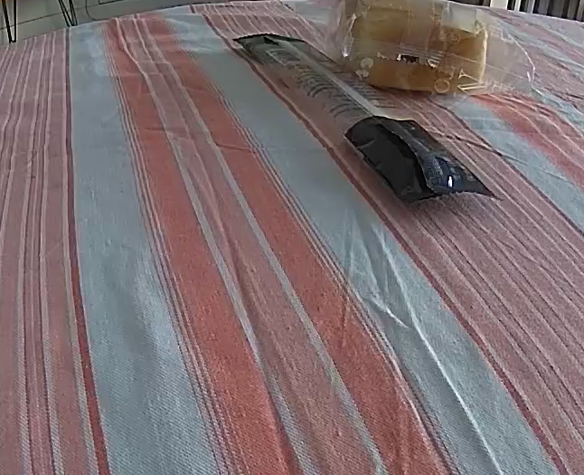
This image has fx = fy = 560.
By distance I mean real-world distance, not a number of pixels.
Operator: If I drew a straight line from the spot at 0,365 to the spot at 305,392, how long would it be?
Robot: Roughly 87 millimeters in a straight line.
Operator: Not the pixel distance, the real one: how far is the spot at 41,30 from the spot at 187,18?
Robot: Estimated: 2318 millimeters.
Operator: What's the distance from my viewpoint to the spot at 0,365?
Robot: 140 millimeters, roughly.
Operator: How far does the camera sit from the spot at 305,392?
Robot: Its depth is about 136 millimeters.
Operator: If I'm looking through this camera, how far away is the spot at 206,471?
Robot: Looks like 116 millimeters.
Operator: How far away from the viewer does the spot at 41,30 sit?
Robot: 2310 millimeters from the camera.
Operator: What's the z-distance of the spot at 174,36 from the camera?
Robot: That's 388 millimeters.
Operator: How far off is the spot at 187,18 from whoever took this picture?
Robot: 425 millimeters or so.
